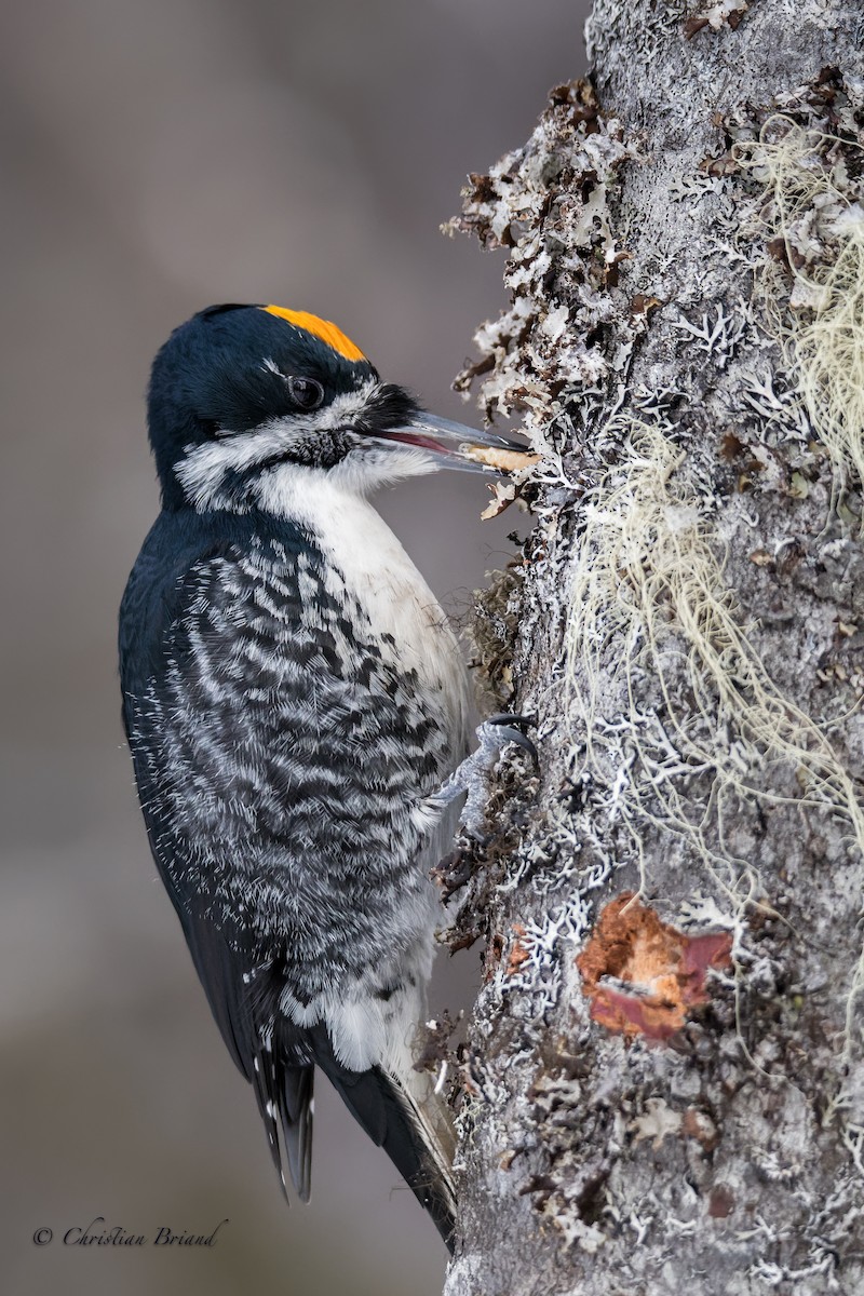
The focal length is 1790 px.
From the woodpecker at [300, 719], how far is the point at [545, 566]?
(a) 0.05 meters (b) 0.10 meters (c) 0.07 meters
c

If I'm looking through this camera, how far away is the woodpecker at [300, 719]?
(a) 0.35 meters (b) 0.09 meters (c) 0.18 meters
a

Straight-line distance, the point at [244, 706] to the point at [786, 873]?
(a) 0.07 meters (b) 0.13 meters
b

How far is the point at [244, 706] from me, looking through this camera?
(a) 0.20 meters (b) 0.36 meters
b

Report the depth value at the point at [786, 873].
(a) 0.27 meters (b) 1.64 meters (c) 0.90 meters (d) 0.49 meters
a

